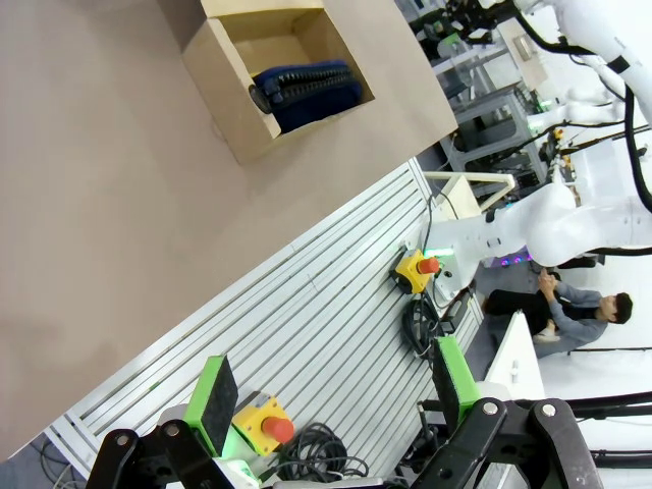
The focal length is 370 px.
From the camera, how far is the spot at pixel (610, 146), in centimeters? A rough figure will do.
Roughly 191 centimeters.

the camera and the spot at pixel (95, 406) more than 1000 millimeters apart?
No.

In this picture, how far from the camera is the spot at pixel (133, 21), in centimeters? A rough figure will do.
Roughly 39 centimeters.

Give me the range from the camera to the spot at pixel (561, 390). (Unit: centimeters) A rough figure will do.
Roughly 216 centimeters.

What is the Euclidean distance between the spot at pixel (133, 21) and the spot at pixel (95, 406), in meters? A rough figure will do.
Roughly 0.54 meters.

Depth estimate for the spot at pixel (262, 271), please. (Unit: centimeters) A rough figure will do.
Roughly 65 centimeters.

